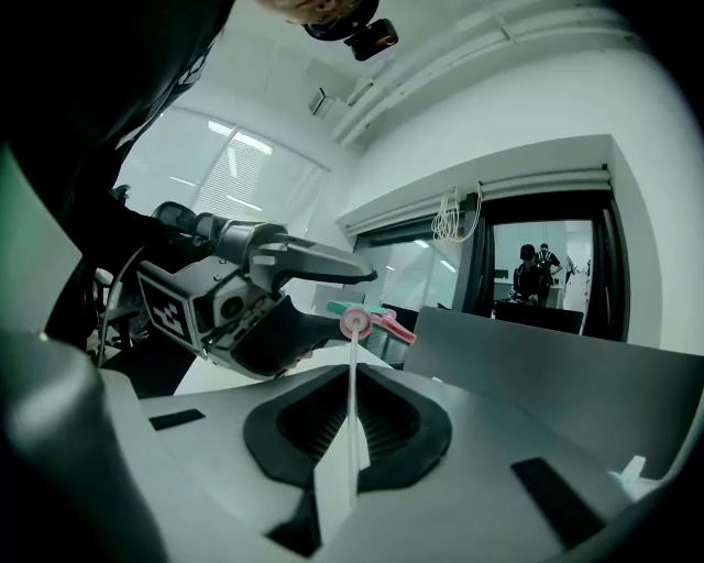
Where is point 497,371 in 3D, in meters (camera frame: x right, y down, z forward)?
(0.324, 0.199, 0.277)

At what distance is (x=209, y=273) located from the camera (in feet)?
0.294

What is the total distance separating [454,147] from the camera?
70.4 centimetres

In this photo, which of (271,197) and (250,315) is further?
(271,197)

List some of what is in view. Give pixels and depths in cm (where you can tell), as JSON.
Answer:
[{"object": "pink collar", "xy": [355, 321], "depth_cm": 13.3}, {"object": "tube", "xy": [353, 379]}]

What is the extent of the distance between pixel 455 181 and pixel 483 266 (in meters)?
0.507

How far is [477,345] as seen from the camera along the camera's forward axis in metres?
0.336

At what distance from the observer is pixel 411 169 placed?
3.163ft

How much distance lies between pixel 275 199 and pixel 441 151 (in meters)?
1.516

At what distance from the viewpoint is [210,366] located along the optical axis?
261 millimetres

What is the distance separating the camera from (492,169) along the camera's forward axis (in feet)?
1.933

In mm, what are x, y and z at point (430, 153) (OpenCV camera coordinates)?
(499, -835, 856)

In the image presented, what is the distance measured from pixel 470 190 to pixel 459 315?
0.839m

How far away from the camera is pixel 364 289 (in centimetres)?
205.4

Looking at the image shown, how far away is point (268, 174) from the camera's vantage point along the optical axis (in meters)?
1.436

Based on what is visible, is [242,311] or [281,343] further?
[281,343]

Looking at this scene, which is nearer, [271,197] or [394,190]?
[394,190]

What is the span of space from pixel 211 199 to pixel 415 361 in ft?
6.614
